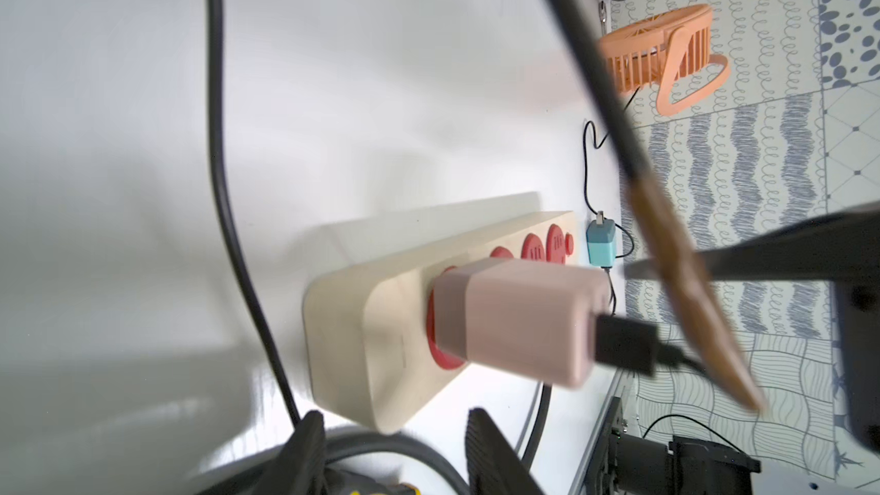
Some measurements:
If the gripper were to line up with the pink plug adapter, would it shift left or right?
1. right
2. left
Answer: 1. right
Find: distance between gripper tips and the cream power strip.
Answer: 1.5 cm
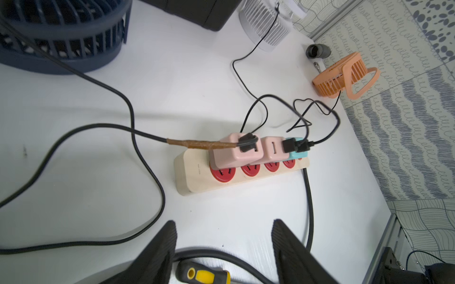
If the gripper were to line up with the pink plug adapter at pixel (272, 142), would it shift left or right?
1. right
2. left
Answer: 1. right
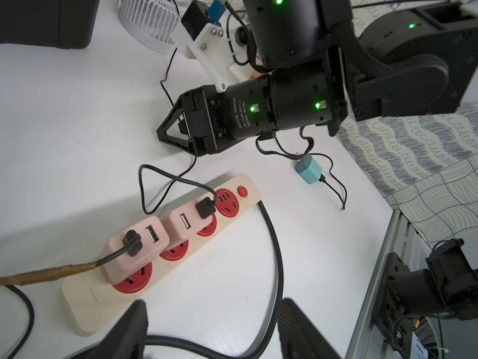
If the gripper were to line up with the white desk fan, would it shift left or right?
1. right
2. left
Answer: 2. left
